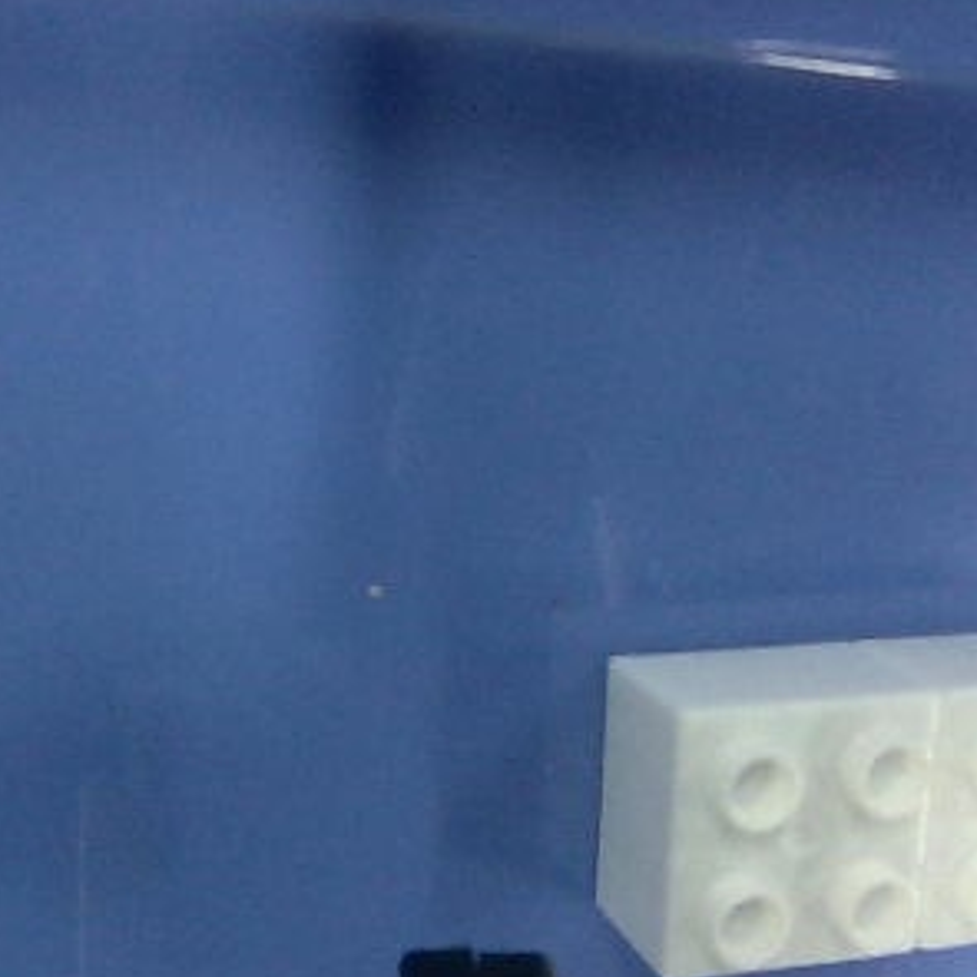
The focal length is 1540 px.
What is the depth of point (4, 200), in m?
0.153
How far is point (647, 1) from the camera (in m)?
0.155
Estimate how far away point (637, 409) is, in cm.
17.5
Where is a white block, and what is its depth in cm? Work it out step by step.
Location: (766, 773)
Opposite edges: (604, 813), (922, 813)
Apparent size = 922 - 604 = 318 px
Physical size ≈ 3.5 cm
Depth = focal length × physical size / apparent size = 1540 × 3.5 / 318 = 16.9 cm
